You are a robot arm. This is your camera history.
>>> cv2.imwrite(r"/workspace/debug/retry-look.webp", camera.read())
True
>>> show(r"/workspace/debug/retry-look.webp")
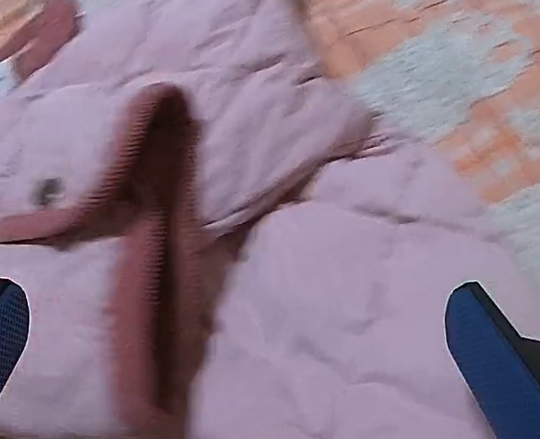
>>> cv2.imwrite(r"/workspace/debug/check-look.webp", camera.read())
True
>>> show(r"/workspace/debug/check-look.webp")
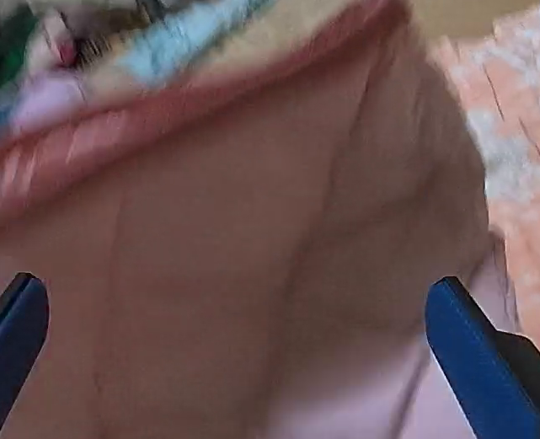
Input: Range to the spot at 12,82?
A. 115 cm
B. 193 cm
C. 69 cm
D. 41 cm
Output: B. 193 cm
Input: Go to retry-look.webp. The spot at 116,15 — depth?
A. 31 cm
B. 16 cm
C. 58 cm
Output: A. 31 cm
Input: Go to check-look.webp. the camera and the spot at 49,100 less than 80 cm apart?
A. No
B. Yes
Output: A. No
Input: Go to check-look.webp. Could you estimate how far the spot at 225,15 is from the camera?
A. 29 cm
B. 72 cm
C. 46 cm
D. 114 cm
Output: D. 114 cm
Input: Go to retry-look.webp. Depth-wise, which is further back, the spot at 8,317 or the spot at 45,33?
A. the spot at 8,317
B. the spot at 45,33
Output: B. the spot at 45,33
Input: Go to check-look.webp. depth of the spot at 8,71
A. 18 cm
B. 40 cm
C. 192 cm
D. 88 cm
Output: C. 192 cm
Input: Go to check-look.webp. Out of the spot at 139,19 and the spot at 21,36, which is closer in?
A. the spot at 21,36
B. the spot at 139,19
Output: A. the spot at 21,36
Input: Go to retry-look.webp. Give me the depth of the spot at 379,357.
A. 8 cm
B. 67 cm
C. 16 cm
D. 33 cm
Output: C. 16 cm
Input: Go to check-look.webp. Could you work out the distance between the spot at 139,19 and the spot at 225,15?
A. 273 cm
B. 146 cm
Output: B. 146 cm
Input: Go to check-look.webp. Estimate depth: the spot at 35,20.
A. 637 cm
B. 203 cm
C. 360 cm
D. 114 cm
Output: B. 203 cm
